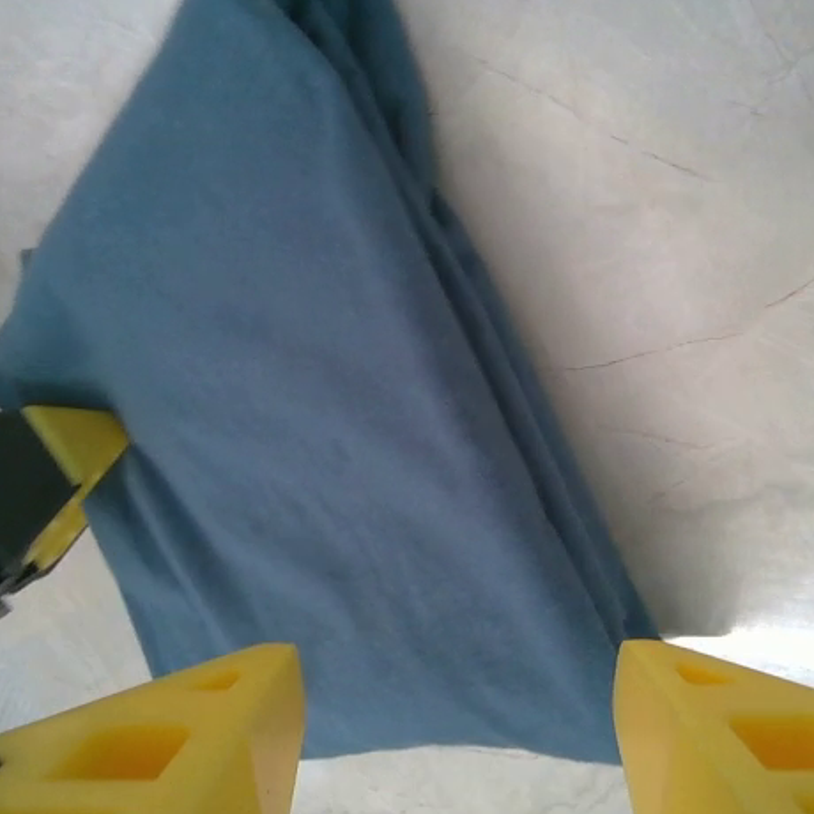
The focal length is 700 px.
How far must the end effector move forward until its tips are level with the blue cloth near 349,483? 0.105m
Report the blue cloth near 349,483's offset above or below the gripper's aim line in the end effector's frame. down 0.034m
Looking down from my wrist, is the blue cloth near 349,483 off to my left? yes
